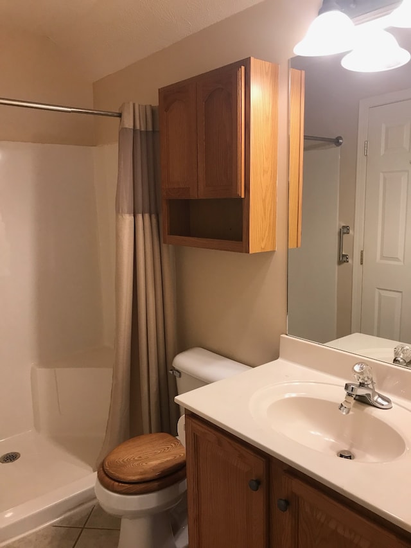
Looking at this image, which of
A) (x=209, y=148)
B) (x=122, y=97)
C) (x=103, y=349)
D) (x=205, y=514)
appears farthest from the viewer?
(x=103, y=349)

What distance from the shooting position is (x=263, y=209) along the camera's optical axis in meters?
1.63

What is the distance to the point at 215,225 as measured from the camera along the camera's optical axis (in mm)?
1950

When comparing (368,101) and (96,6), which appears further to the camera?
(96,6)

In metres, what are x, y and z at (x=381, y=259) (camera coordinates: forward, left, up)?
(1.42, -0.56, 0.04)

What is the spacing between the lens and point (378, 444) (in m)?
1.24

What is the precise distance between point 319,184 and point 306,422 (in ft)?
2.64

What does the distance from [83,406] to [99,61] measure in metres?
1.98

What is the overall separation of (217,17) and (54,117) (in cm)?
127

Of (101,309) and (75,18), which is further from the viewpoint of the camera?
(101,309)

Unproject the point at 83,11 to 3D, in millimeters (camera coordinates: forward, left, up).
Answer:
(2094, 571, 1233)

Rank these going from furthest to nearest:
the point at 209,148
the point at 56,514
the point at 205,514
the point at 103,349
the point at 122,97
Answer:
the point at 103,349
the point at 122,97
the point at 56,514
the point at 209,148
the point at 205,514

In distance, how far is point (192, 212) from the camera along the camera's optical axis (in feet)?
6.75

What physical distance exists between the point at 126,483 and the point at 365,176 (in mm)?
1343

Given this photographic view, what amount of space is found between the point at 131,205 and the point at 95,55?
3.27ft

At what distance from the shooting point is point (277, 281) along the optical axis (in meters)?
1.73

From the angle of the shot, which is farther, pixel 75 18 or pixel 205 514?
pixel 75 18

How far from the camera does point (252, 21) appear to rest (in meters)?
1.67

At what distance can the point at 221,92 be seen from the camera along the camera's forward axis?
1.59 meters

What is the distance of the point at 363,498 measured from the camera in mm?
917

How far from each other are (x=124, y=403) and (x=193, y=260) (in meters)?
0.78

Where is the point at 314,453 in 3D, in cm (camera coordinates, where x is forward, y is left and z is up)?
(108, -27, -43)

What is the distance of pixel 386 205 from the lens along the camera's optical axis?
1.38m
